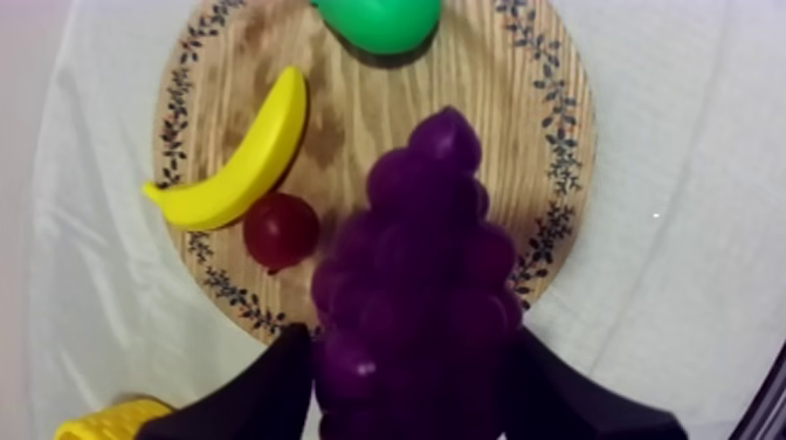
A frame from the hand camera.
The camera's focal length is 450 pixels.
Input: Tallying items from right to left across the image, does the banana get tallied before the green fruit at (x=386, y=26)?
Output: no
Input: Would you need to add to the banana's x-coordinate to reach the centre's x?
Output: yes
